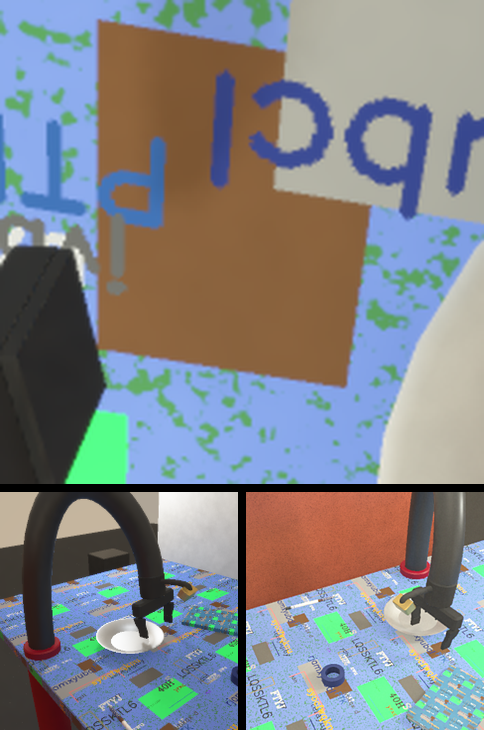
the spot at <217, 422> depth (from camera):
17.3 cm
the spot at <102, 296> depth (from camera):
16.6 cm
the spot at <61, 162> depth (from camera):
15.7 cm
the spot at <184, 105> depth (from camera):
14.8 cm
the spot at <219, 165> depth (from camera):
15.2 cm
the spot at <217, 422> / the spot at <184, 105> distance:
5.3 cm
